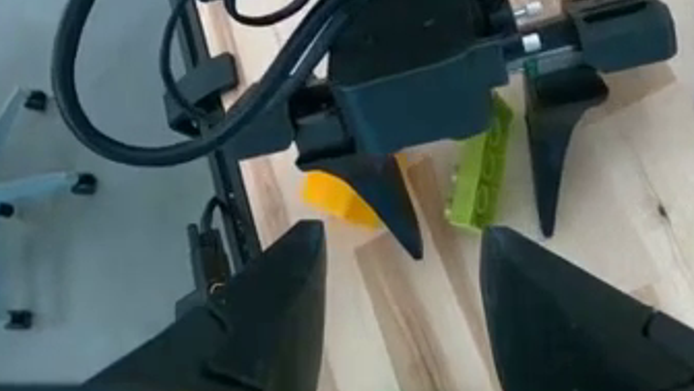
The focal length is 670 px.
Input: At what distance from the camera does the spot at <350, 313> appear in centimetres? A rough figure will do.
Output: 35 centimeters
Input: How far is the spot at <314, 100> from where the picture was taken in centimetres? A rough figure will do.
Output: 30 centimeters
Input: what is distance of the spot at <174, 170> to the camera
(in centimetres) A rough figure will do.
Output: 163 centimeters
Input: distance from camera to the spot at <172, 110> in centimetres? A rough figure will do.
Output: 45 centimeters
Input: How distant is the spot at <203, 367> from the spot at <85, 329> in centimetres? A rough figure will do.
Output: 174 centimeters
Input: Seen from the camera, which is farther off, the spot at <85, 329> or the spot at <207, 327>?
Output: the spot at <85, 329>
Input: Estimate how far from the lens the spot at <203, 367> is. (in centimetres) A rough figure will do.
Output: 6 centimeters
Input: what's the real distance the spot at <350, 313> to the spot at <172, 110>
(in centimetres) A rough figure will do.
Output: 19 centimeters
